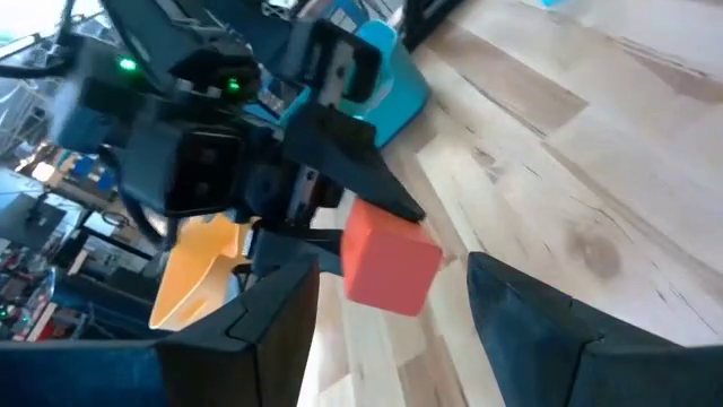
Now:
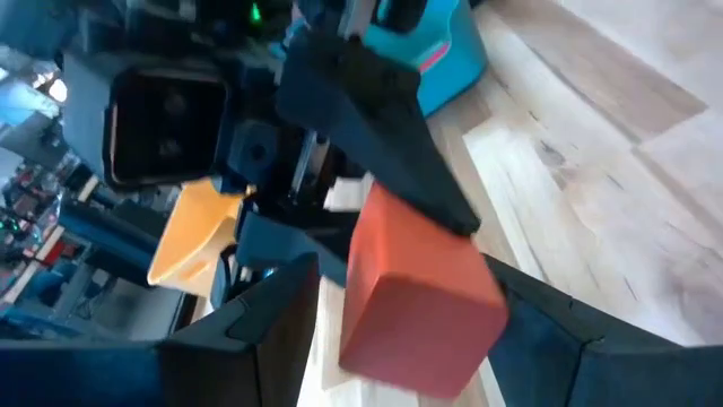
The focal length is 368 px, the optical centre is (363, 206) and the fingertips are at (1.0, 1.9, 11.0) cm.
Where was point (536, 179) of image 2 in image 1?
[475, 179]
